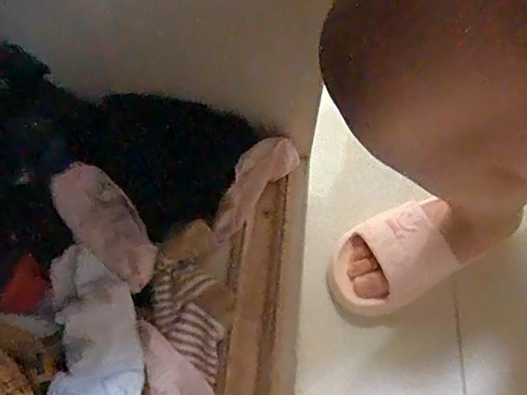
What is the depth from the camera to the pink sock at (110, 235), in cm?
46.3
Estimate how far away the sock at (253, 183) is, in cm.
50.7
